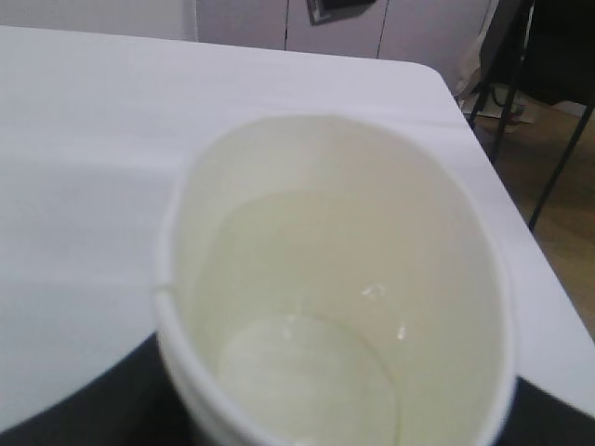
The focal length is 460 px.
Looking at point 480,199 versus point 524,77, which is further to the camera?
point 524,77

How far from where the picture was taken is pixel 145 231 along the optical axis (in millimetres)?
233

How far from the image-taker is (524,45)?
1.28 metres

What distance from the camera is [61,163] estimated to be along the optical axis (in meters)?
0.27

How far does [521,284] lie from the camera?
227 mm

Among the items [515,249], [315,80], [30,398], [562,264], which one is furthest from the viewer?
[562,264]

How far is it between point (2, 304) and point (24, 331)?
0.02 meters

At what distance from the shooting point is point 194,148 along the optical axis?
0.30m

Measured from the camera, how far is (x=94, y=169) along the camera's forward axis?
269mm

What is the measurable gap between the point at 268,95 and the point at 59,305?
22.8 cm

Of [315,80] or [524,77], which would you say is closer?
[315,80]

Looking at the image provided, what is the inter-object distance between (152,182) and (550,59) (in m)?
1.36

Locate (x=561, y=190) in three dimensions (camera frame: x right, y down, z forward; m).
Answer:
(0.886, -0.059, 1.545)

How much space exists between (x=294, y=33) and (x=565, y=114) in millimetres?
1253

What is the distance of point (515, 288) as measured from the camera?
0.23 meters

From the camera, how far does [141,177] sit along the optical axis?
0.27m

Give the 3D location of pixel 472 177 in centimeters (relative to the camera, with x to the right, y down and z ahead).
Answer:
(11.4, -2.0, 29.9)

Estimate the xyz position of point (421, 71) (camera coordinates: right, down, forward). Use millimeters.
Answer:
(117, -129, 433)

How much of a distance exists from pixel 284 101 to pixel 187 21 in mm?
1396

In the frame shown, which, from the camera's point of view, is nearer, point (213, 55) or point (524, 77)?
point (213, 55)

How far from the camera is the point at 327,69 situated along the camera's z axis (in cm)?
41.5

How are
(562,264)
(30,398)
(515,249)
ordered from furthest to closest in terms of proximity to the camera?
(562,264), (515,249), (30,398)
